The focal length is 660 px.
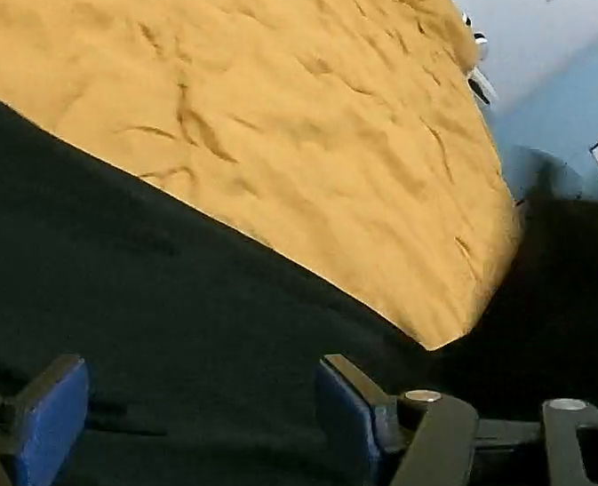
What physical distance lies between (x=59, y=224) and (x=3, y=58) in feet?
0.357

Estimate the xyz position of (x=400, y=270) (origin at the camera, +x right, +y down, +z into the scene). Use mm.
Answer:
(76, 21, 497)

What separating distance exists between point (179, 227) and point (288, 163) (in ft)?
0.527

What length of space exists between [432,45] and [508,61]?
113.6cm

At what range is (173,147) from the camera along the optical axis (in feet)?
1.226

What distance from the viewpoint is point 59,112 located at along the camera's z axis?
31.4cm

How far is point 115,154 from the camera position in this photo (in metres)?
0.331

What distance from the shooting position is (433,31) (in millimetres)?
1383

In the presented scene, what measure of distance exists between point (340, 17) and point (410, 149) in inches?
10.44

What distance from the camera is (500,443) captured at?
0.096 metres

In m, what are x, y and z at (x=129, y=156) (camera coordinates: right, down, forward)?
(-0.087, -0.044, 0.337)

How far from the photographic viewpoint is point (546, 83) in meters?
2.345

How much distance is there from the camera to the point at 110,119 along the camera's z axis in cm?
34.5

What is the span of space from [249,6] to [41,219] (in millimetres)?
423

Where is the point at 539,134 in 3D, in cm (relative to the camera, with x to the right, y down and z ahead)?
(86.1, -37.0, 225.3)

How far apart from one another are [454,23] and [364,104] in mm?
908

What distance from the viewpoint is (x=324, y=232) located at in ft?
1.450

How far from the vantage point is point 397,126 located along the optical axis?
0.712 meters
